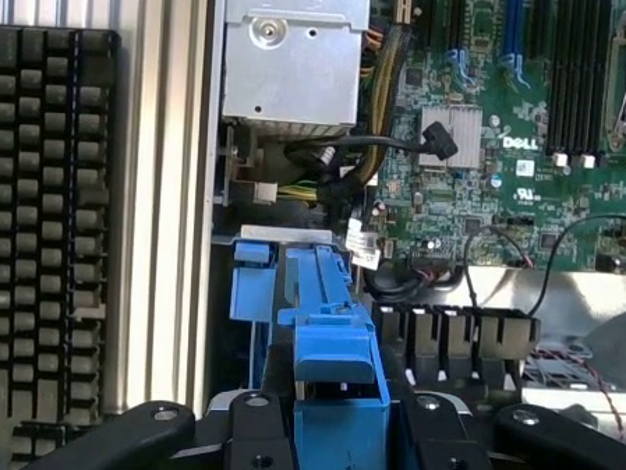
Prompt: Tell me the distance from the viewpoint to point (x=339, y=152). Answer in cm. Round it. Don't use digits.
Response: Forty-one centimetres.

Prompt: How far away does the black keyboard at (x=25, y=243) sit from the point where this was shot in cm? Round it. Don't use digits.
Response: Thirty-eight centimetres.

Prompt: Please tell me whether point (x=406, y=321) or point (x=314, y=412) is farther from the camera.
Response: Point (x=406, y=321).

